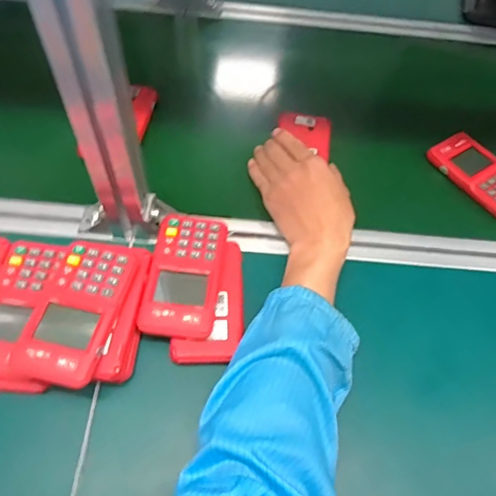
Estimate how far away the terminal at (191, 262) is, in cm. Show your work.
Opposite edges: (193, 216), (172, 337)
Real size ≈ 12.2 cm
Size in the image = √((193 - 172)² + (337 - 216)²) = 123 px
Focal length ≈ 450 px
Distance from the camera = focal length × real size / size in the image = 450 × 12.2 / 123 = 44.6 cm
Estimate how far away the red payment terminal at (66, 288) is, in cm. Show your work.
Opposite edges: (74, 242), (74, 388)
Real size ≈ 13.3 cm
Size in the image = 388 - 242 = 146 px
Distance from the camera = focal length × real size / size in the image = 450 × 13.3 / 146 = 41.0 cm
